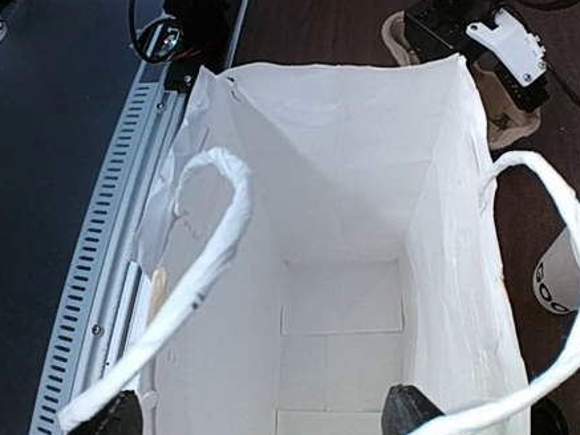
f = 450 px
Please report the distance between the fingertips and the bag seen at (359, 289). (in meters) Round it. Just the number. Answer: 0.32
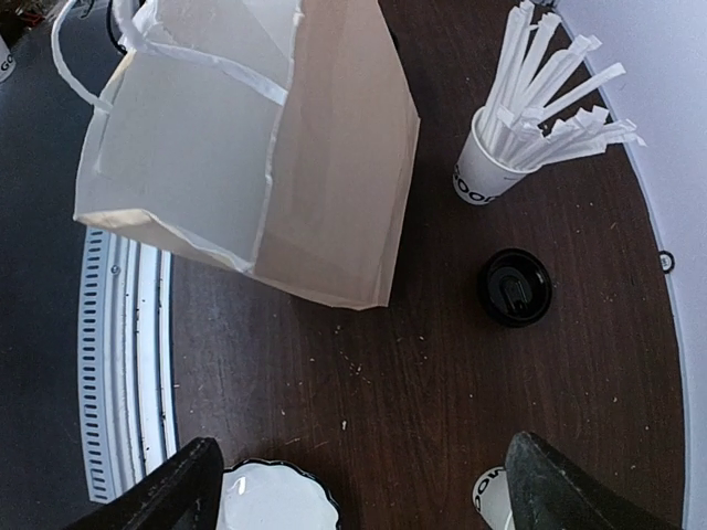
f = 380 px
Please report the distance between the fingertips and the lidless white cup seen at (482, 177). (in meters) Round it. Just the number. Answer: 0.35
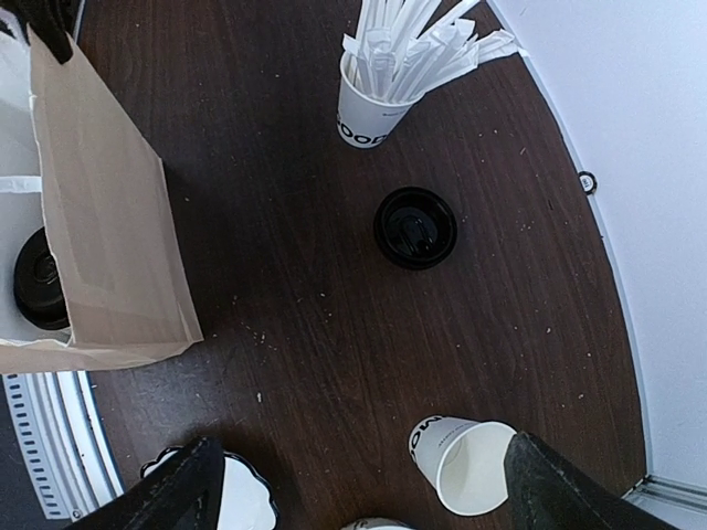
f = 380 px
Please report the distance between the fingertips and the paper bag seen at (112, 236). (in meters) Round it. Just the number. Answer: 0.19
